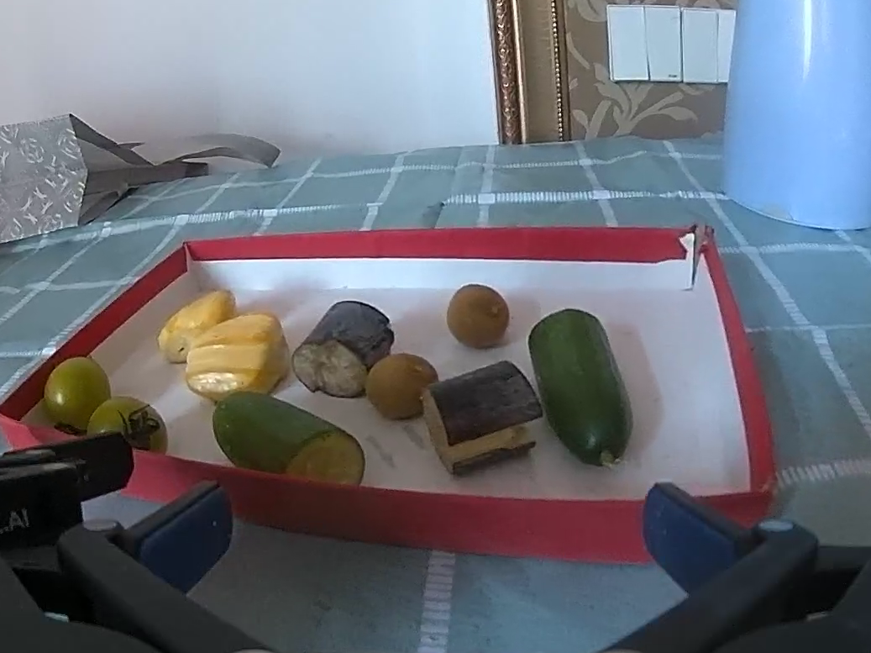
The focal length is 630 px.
Starting at the camera, which would the arm touch after the longer straight move, the whole small cucumber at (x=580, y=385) or the light blue kettle?
[A] the light blue kettle
[B] the whole small cucumber

A

If the whole small cucumber and the light blue kettle were packed in a box in reverse order from how the photo shows them, which side would the light blue kettle be on, right or left?
[A] right
[B] left

B

Does moving the light blue kettle rightward, as the camera sees it, eat into the gap between it and the small brown round fruit at (x=478, y=313)?
[A] no
[B] yes

A

Would the centre of the photo get closer to the whole small cucumber if the whole small cucumber were nudged slightly leftward?
[A] yes
[B] no

A

